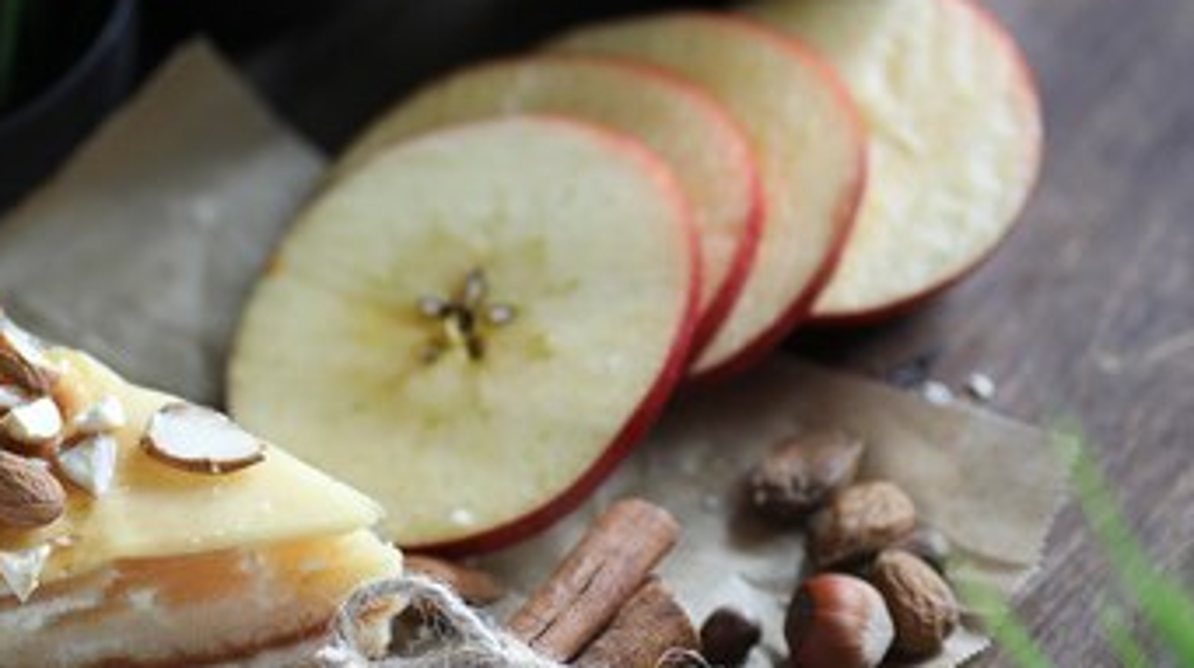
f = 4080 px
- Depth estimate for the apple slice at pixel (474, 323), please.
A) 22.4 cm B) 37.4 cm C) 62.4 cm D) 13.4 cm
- C)
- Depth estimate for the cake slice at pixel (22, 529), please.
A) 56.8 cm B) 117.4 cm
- A)
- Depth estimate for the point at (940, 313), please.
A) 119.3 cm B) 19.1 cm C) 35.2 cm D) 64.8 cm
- D)
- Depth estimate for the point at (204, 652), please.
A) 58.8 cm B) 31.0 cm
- A)
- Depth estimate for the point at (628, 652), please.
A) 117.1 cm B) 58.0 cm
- B)
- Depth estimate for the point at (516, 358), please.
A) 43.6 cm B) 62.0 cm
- B)
